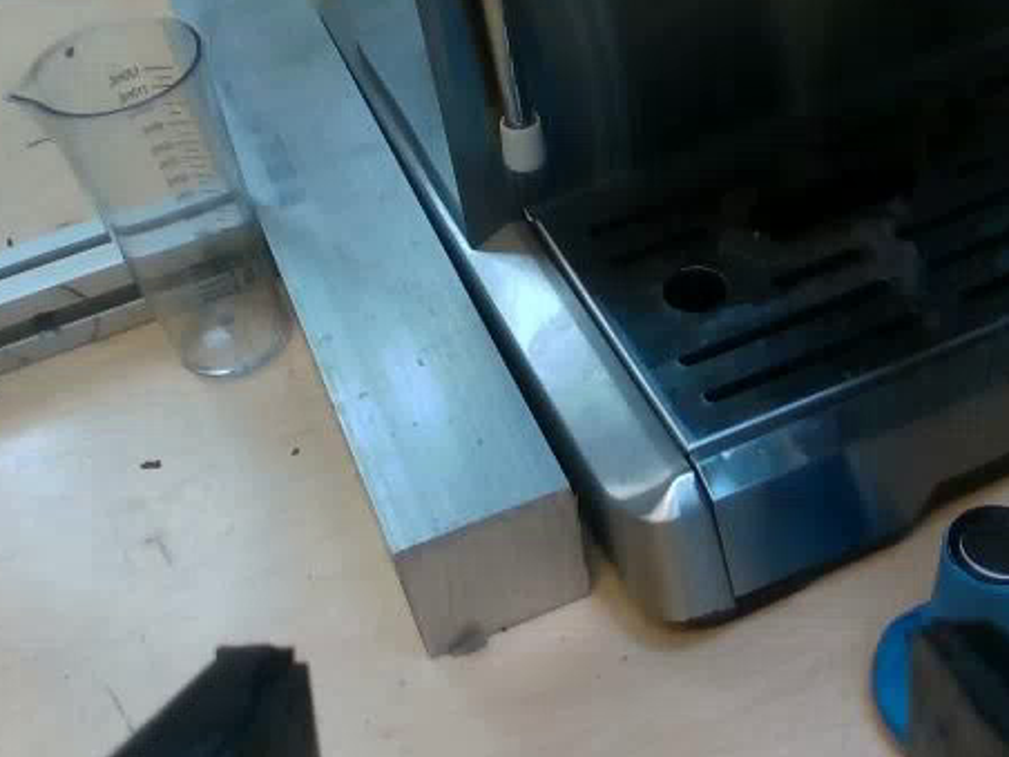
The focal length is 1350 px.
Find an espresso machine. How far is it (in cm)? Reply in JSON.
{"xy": [847, 157], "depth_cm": 42.4}
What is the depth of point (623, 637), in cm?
38.4
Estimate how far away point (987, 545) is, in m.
0.311
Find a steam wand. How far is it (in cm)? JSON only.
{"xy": [505, 68], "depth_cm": 38.3}
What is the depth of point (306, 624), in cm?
39.8
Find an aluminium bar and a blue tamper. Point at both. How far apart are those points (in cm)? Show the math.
Aluminium bar: at (367, 291), depth ~ 41.5 cm
Blue tamper: at (985, 604), depth ~ 30.8 cm
Difference across the image ~ 17.7 cm
Depth difference = 41.5 - 30.8 = 10.7 cm
Straight-line distance = sqrt(difference across the image**2 + depth difference**2) = sqrt(17.7**2 + 10.7**2) = 20.7 cm
